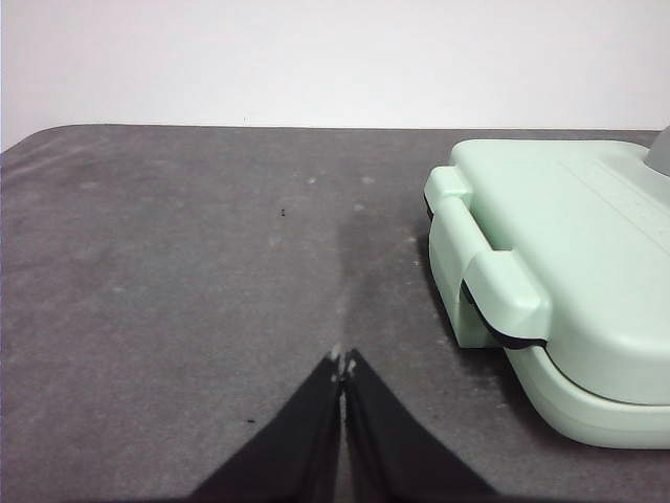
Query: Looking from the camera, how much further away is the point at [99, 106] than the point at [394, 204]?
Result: Approximately 18.1 cm
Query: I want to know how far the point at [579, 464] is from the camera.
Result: Approximately 24.0 cm
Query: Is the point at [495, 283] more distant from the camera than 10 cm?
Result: Yes
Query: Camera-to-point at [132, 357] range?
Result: Approximately 29.2 cm
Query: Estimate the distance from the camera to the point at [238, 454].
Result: Approximately 7.6 cm
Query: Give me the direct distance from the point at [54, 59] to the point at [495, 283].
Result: Approximately 66.2 cm
